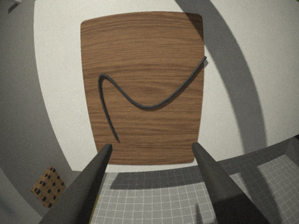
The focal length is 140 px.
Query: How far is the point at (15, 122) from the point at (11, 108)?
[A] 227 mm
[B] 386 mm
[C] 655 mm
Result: [A] 227 mm
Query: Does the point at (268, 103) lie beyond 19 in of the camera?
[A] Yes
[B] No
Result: [B] No
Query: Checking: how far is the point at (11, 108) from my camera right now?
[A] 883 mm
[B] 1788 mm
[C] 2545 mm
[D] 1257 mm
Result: [D] 1257 mm
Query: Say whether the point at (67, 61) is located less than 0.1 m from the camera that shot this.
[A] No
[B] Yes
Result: [A] No
